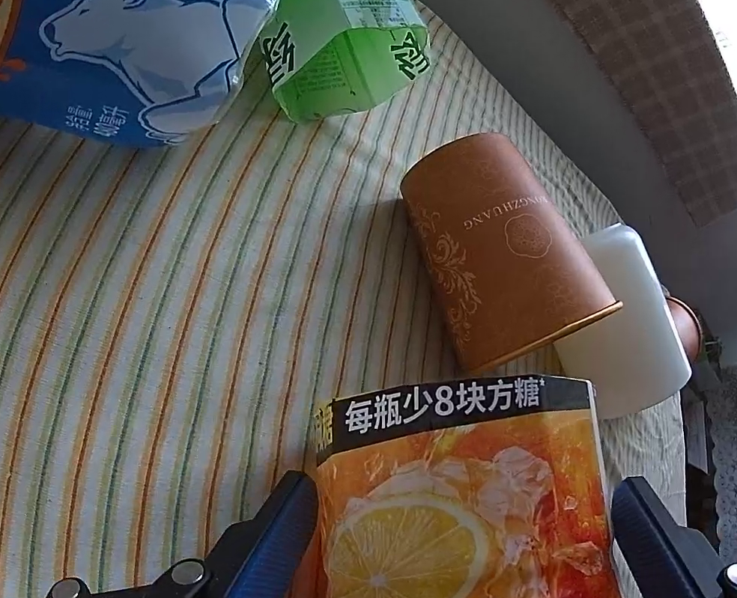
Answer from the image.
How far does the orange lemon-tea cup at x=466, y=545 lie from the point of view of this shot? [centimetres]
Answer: 7.7
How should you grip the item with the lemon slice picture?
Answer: Gently, by its sides, without crushing it
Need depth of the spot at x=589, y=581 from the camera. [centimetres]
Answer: 7.3
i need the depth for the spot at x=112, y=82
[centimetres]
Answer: 8.3
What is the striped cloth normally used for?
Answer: Covering a surface
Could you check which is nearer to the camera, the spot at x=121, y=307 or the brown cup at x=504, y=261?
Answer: spot at x=121, y=307
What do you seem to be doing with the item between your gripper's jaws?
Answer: Grasping or releasing it
